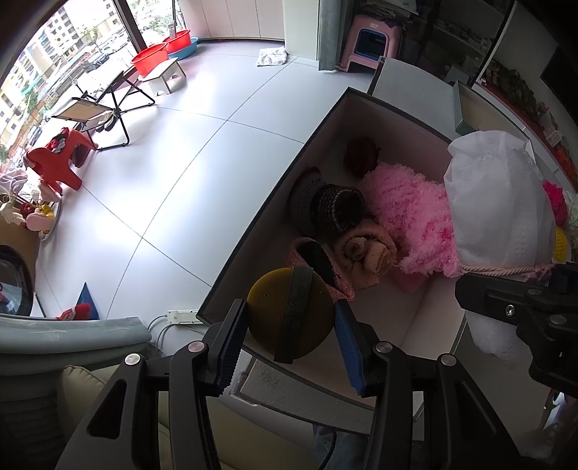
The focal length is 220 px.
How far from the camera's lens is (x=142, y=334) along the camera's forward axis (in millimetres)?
689

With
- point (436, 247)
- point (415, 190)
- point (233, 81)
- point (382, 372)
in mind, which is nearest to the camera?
point (382, 372)

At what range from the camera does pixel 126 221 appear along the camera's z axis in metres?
0.881

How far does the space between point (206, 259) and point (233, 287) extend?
27.29 inches

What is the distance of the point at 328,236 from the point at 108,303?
3.637 feet

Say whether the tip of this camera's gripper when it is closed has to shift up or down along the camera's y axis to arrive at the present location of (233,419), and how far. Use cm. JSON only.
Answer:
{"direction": "down", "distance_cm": 52.4}

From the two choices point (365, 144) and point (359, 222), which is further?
point (365, 144)

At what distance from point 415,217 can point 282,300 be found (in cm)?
16.0

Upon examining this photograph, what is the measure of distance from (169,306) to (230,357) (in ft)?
2.798

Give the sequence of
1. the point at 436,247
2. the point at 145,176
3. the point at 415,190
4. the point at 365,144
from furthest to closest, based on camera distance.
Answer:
1. the point at 145,176
2. the point at 365,144
3. the point at 415,190
4. the point at 436,247

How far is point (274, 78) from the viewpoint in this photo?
3.620ft

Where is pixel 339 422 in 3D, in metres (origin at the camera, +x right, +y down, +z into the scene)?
(0.058, 0.209, 0.200)

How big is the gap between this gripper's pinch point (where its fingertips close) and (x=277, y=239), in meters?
0.118

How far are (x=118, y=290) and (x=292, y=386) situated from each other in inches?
38.92

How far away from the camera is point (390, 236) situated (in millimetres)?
208

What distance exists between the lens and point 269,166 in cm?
91.5

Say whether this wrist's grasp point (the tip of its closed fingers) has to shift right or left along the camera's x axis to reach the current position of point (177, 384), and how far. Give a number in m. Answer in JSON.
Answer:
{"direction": "left", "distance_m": 0.035}

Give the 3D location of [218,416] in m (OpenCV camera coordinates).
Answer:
(-0.226, 0.531, 0.524)

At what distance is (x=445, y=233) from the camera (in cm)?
16.3

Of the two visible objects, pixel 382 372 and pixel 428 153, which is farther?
pixel 428 153

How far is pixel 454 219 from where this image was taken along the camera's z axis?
0.086 m

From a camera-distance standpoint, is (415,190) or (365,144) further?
(365,144)

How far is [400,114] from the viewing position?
19.5cm

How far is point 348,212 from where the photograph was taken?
0.203 meters

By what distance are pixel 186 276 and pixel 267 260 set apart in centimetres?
69.2

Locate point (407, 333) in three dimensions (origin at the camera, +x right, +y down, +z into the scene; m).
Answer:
(0.141, 0.104, 0.228)

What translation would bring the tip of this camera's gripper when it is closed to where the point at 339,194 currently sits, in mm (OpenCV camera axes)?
(44, -81, 59)
